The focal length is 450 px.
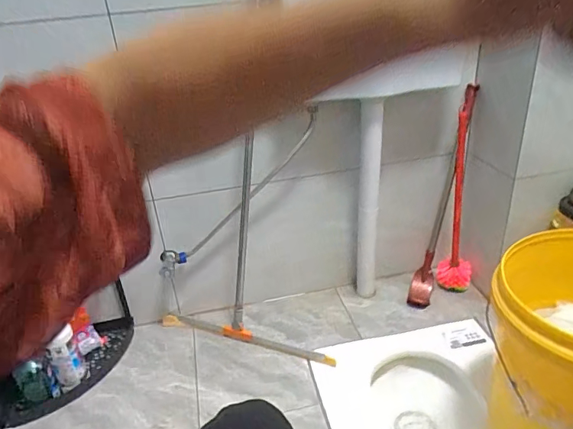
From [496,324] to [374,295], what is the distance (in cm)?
54.0

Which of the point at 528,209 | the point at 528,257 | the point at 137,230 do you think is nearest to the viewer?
the point at 137,230

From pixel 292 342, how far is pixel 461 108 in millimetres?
678

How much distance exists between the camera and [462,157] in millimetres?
1090

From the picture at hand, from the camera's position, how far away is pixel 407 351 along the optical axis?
1.07 metres

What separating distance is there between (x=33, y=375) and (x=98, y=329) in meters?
0.23

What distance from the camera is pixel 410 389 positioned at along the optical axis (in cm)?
106.6

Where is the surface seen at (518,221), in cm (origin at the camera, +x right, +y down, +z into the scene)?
(55.0, 1.7, 106.7)

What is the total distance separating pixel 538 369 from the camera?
0.66 meters

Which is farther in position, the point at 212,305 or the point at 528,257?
the point at 212,305

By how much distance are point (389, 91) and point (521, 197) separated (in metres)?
0.41

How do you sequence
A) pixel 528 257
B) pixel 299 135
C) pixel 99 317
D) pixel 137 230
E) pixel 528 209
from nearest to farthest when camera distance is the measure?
pixel 137 230 < pixel 528 257 < pixel 299 135 < pixel 528 209 < pixel 99 317

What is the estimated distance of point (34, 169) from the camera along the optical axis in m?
0.20

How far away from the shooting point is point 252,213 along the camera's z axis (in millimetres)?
1078

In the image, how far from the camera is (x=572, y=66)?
889 mm

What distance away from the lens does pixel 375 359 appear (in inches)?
42.39

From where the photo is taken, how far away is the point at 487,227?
3.715 feet

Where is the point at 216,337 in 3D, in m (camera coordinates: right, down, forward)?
(-0.173, 0.303, 1.110)

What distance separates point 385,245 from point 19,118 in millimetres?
1105

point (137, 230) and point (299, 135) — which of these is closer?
point (137, 230)

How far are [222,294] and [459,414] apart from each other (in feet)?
2.07

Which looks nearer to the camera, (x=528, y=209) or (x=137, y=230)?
(x=137, y=230)

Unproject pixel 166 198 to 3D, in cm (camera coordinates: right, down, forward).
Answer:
(-27.4, -3.6, 103.0)
